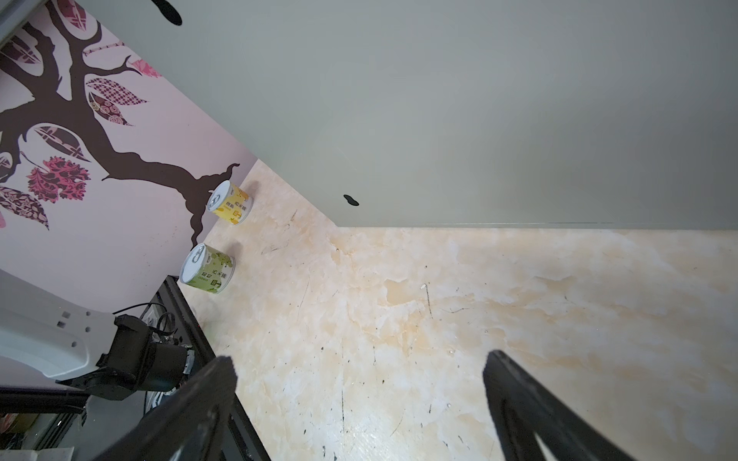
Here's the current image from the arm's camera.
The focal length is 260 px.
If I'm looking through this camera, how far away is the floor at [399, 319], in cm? Approx. 28.2 cm
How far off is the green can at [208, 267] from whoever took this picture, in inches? Approx. 18.6 in
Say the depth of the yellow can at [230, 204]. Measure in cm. Approx. 55.4 cm
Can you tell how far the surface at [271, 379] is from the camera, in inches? Approx. 13.3 in
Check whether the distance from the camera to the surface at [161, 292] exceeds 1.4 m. No
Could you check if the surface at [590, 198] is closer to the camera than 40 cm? Yes
